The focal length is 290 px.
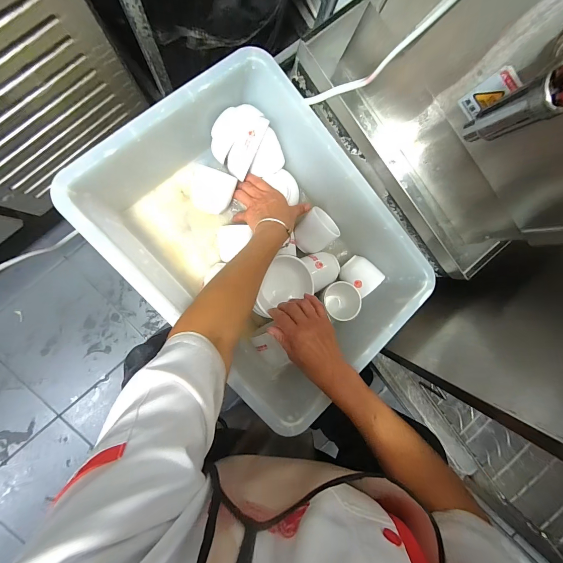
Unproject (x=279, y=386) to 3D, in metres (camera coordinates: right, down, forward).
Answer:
(-0.004, 0.190, 0.521)

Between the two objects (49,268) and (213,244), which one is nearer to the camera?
(213,244)

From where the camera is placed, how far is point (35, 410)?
2.490 ft

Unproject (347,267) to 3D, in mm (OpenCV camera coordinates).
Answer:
(128, -28, 557)

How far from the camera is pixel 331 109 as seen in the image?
1.399ft

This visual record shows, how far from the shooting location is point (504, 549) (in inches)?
11.17

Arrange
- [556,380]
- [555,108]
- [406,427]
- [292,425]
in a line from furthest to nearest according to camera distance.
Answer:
[556,380], [292,425], [406,427], [555,108]

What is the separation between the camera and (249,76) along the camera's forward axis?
17.86 inches

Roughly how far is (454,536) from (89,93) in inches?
28.97

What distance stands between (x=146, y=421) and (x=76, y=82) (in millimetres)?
487

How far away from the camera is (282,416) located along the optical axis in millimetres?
432

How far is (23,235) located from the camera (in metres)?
0.643

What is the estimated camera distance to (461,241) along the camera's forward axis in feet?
1.473

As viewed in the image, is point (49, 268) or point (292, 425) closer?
point (292, 425)

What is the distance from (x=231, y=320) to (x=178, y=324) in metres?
0.060

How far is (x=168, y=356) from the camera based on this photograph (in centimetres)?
26.0

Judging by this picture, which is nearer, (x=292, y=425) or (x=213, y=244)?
(x=292, y=425)

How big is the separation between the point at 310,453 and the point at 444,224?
1.417 ft

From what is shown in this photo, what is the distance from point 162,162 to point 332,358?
41.4 cm

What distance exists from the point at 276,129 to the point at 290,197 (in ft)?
0.382

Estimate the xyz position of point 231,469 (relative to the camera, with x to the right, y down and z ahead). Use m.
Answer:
(-0.048, 0.181, 0.277)

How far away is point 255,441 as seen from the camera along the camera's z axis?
18.59 inches

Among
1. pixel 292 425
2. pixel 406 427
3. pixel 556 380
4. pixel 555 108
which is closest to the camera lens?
pixel 555 108
